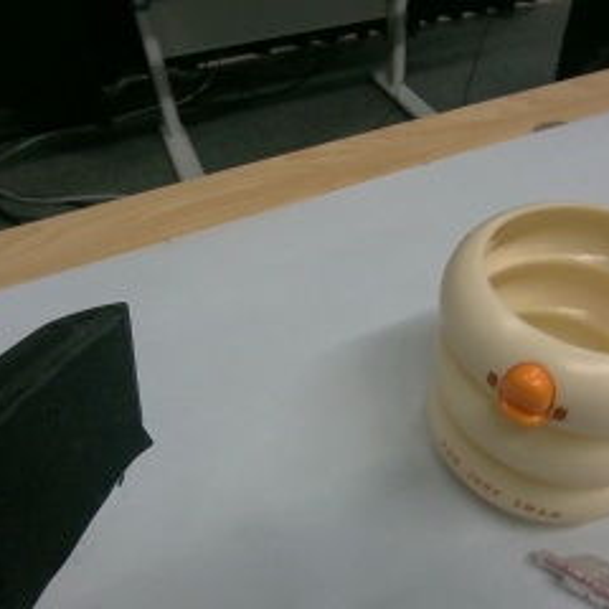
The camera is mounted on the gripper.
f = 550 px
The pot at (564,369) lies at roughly 16 centimetres from the camera.
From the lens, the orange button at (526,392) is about 17 centimetres away.
